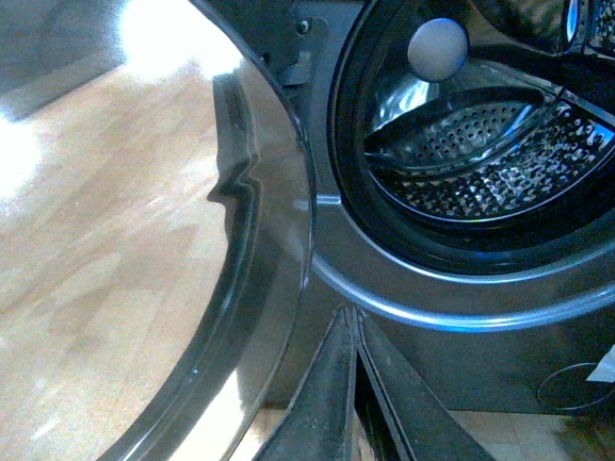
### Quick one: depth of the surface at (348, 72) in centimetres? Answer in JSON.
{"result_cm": 38.3}

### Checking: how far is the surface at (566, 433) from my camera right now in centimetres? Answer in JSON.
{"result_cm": 64.1}

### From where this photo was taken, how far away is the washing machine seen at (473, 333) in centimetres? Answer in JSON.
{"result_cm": 57.3}

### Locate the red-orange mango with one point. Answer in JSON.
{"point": null}

